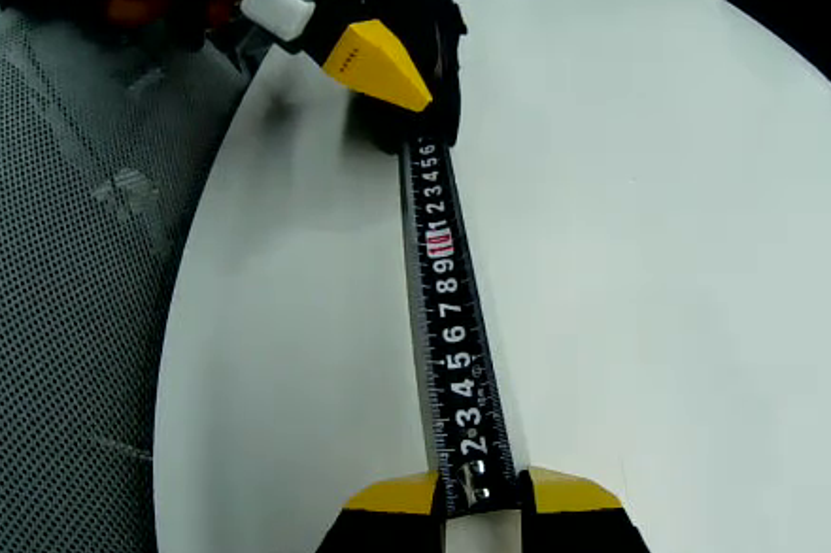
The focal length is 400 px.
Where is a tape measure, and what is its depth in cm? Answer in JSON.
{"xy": [457, 385], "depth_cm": 12.9}
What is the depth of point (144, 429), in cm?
14.8
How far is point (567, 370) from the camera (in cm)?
14.2
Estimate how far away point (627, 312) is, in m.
0.15
